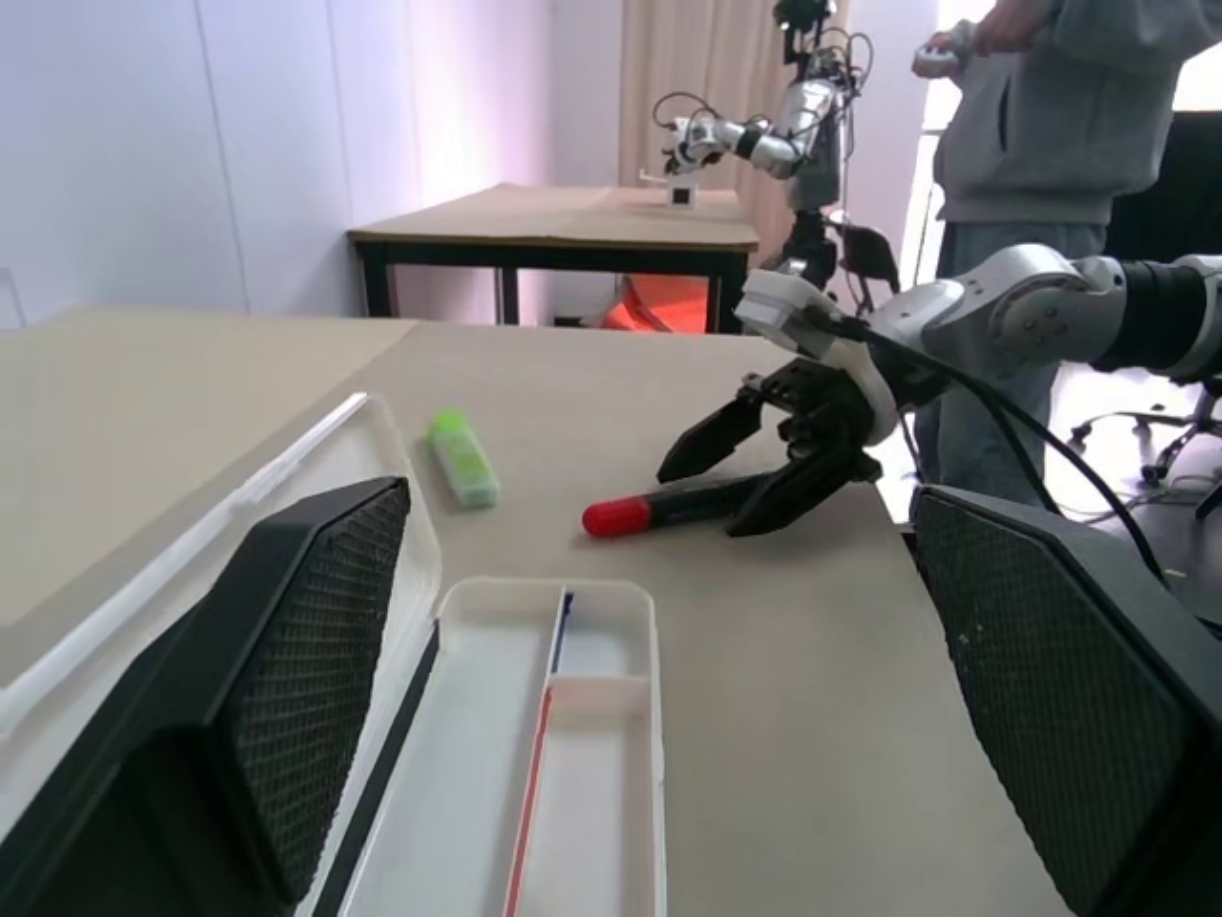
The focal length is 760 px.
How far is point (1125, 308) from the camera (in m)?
0.368
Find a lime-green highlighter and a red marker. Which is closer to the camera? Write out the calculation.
Lime-green highlighter: at (451, 438), depth ≈ 44.4 cm
Red marker: at (694, 505), depth ≈ 38.5 cm
Compare the depths: 38.5 < 44.4
Closer: red marker
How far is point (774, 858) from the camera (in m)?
0.211
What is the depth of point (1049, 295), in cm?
35.9
